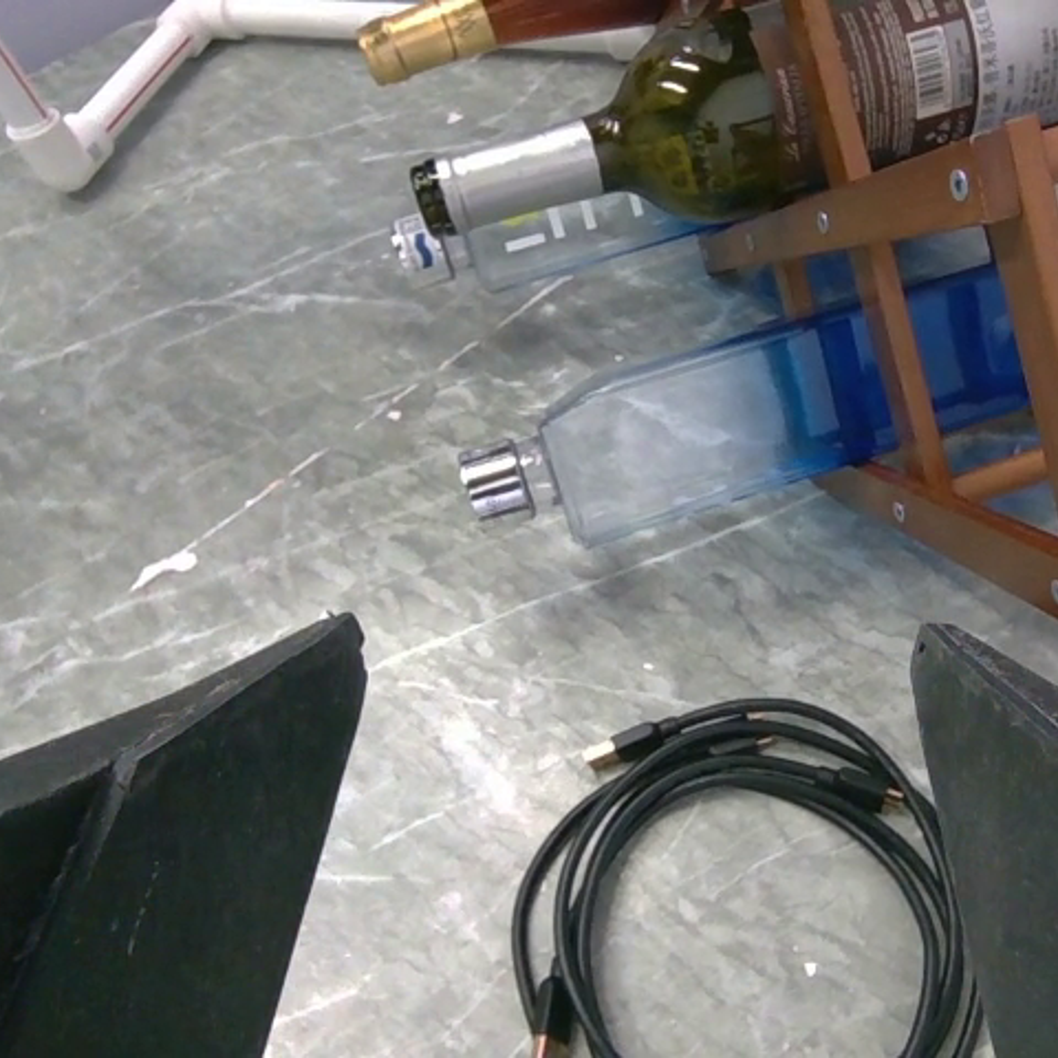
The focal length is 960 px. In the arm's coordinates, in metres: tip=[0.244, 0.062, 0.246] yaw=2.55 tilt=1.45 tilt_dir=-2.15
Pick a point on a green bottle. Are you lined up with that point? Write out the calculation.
Green bottle: pixel (959, 65)
Where the gripper would land if lowered vertically: (717, 936)
Error right in the image ≈ 0.103 m
Error up in the image ≈ 0.264 m
Image right, in the arm's axes = (cos(yaw), sin(yaw)) = (cos(2.55), sin(2.55)) = (-0.830, 0.558)
Image up, in the arm's axes = (-sin(yaw), cos(yaw)) = (-0.558, -0.830)
Move = error right × image right + error up × image up = 0.103 × (-0.830, 0.558) + 0.264 × (-0.558, -0.830) = (-0.233, -0.162) m
New position = tip + move = (0.244, 0.062) + (-0.233, -0.162) = (0.011, -0.100) m
Distance to move = √((-0.233)² + (-0.162)²) = 0.284 m
Lined up (within 0.02 m)? 0.284 ≥ 0.02, so no
